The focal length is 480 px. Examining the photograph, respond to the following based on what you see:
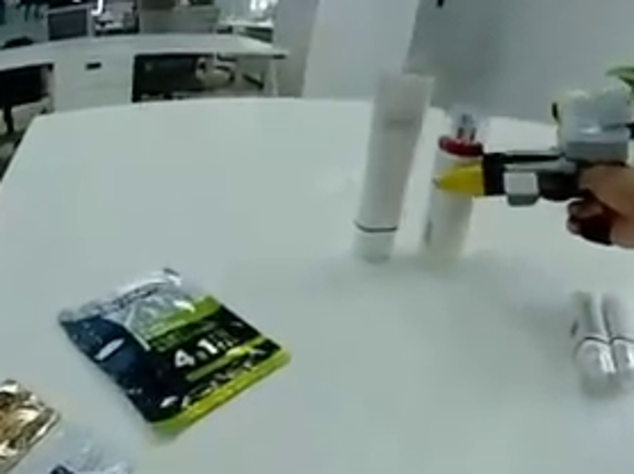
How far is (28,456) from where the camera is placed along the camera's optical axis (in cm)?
22.7

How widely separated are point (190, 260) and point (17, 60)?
2.412 meters

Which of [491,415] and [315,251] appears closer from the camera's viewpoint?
[491,415]

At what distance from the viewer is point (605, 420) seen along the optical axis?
298mm

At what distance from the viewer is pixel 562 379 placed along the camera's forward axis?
338 millimetres

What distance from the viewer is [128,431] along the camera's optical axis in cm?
25.8

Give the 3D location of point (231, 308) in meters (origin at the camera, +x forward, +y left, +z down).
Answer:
(0.379, 0.069, 0.056)

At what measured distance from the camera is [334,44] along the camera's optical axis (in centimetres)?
278.2

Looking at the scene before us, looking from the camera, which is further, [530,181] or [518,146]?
[518,146]

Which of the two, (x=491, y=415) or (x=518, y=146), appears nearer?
(x=491, y=415)

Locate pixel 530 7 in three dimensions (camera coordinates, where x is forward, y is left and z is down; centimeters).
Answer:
(275.7, -134.1, -160.0)

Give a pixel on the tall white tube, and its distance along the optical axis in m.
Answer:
(386, 165), 0.438 m

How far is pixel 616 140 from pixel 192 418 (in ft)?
1.312

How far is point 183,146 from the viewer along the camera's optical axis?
2.438 ft

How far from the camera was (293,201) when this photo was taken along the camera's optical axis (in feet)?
1.908

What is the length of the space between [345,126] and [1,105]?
8.953 feet

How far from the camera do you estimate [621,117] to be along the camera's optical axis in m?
0.348

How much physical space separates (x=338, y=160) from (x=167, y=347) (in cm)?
48.5
